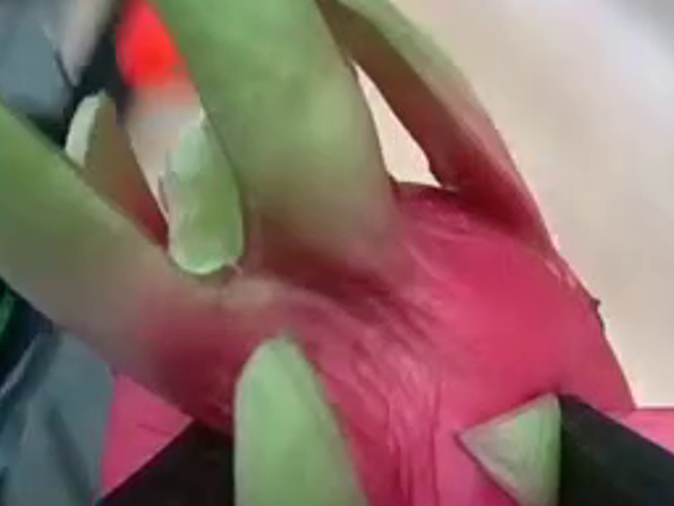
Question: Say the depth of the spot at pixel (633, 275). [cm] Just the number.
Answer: 35.2

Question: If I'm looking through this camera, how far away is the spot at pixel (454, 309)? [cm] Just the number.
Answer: 9.7

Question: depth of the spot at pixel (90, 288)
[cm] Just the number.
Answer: 8.6

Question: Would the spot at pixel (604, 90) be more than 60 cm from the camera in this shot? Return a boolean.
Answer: false

